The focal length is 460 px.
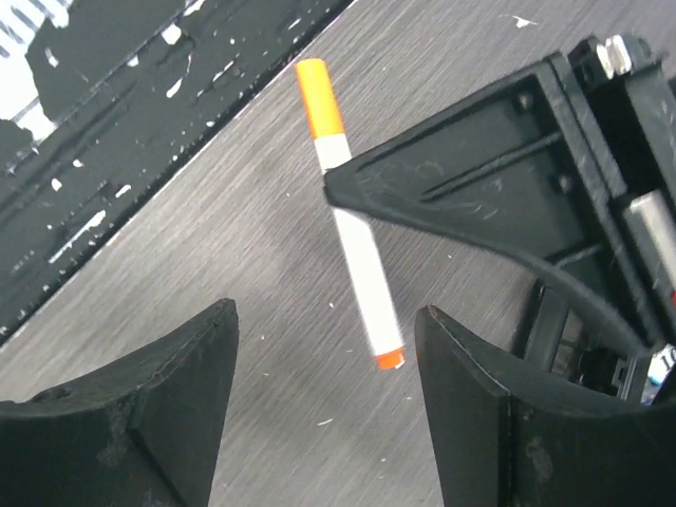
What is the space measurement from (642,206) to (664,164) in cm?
1.3

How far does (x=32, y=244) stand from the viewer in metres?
0.25

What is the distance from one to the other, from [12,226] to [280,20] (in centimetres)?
20.5

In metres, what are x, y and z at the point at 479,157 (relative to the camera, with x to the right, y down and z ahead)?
(0.049, -0.033, 0.160)

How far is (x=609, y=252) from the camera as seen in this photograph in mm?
144

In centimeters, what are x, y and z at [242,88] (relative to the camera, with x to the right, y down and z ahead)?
(-6.1, -10.6, 29.2)

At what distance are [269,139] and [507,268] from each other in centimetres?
19.9

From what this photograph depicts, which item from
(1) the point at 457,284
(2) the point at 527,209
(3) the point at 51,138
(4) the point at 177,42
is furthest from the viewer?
(1) the point at 457,284

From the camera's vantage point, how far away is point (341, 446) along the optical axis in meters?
0.30

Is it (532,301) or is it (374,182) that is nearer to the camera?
(374,182)

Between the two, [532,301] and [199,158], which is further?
[532,301]

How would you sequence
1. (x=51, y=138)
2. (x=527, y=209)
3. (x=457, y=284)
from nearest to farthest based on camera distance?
(x=527, y=209) → (x=51, y=138) → (x=457, y=284)

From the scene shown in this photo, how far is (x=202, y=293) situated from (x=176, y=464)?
196mm

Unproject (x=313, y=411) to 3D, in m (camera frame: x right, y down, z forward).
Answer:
(-0.016, 0.103, 0.297)

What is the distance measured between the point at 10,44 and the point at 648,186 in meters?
0.31

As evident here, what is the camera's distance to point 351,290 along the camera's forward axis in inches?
12.14

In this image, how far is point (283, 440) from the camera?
0.951 ft

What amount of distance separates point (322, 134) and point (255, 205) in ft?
0.43

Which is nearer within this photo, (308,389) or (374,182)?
(374,182)

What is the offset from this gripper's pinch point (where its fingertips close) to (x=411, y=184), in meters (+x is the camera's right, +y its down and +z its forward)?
(0.031, -0.045, 0.017)

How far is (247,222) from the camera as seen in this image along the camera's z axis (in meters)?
0.29

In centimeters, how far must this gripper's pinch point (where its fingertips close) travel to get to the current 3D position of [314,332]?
15.4

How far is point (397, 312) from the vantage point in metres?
0.32

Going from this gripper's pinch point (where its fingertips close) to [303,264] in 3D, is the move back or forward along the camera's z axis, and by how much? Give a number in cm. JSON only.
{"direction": "forward", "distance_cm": 15.0}

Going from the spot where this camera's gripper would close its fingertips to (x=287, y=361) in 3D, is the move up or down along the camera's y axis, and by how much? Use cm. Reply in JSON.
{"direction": "down", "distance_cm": 5.0}

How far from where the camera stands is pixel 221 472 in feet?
0.91

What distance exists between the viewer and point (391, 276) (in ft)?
1.04
